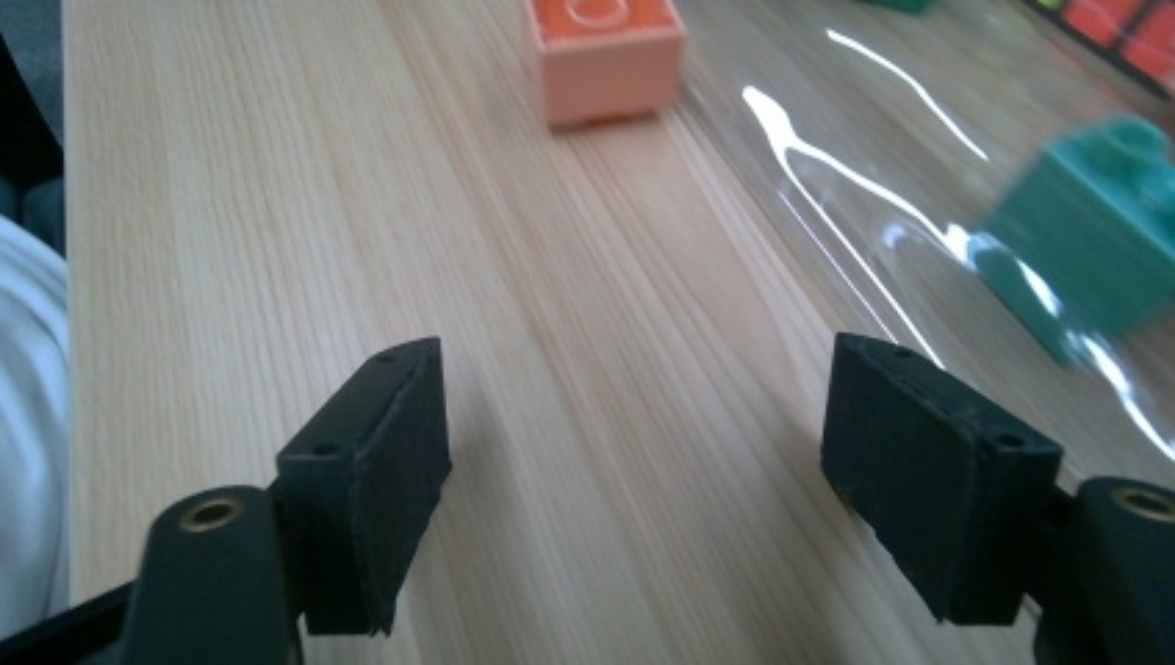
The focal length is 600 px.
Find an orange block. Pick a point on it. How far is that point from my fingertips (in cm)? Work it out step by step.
Where the fingertips would meet: pixel (634, 379), depth ≈ 11.2 cm
Orange block: pixel (605, 42), depth ≈ 12.2 cm
Ahead = object depth − fingertip depth = 12.2 − 11.2 = 1.0 cm
Right of the fingertips ≈ -0.5 cm
Down from the fingertips ≈ -6.8 cm
Distance = √(ahead² + right² + down²) = √(1.0² + (-0.5)² + (-6.8)²) = 6.9 cm
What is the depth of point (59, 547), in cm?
13.4
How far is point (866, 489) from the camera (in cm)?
8.1
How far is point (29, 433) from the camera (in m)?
0.144
